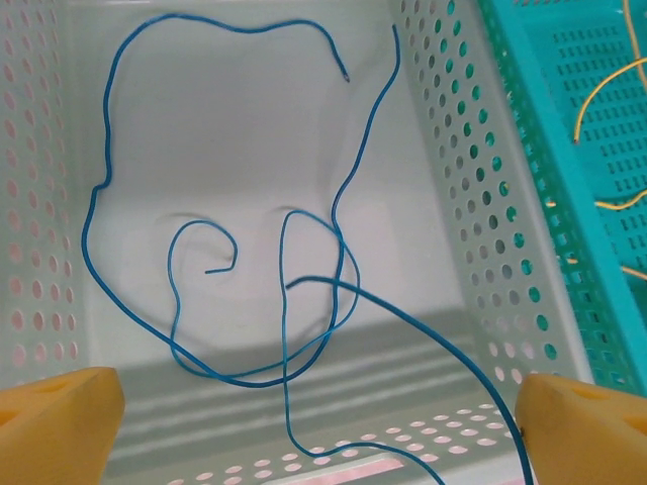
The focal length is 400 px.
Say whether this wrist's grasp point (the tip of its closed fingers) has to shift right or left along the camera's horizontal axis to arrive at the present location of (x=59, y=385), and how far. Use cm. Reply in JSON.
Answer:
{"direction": "left", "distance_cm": 5.4}

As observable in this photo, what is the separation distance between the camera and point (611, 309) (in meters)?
0.171

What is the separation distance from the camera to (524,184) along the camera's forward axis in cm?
20.2

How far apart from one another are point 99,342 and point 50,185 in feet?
0.299

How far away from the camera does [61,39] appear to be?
10.01 inches

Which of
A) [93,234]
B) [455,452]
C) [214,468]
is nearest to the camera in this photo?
[455,452]

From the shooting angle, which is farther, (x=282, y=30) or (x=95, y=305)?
(x=282, y=30)

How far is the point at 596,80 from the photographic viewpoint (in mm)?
328

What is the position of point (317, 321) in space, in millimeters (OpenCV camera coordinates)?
(1, 48, 250)

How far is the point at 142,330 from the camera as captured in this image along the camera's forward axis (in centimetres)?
23.3

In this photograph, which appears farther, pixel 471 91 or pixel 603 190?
pixel 603 190

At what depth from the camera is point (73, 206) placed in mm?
236

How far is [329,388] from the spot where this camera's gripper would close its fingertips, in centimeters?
15.8

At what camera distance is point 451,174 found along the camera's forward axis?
0.262 m

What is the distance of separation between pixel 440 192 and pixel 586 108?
0.517 ft

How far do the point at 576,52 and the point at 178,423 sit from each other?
0.412 meters

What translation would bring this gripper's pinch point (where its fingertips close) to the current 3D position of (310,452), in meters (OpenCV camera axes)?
(-0.004, 0.078, 0.121)

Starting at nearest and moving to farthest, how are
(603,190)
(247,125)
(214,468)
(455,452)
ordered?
(455,452) < (214,468) < (247,125) < (603,190)

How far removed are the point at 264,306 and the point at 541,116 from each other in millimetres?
180

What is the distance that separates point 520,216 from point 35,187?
248mm

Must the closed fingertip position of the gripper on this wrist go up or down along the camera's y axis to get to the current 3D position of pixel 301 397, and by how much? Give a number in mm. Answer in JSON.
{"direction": "down", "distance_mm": 57}

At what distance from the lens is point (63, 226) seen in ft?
0.727

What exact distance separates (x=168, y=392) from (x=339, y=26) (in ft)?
0.915

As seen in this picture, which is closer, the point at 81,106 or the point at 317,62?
the point at 81,106

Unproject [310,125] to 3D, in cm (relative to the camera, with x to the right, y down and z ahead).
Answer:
(-0.4, -8.4, 27.8)

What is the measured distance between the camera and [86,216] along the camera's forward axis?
23.9cm

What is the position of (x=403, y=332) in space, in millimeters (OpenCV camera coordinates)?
(56, 56, 257)
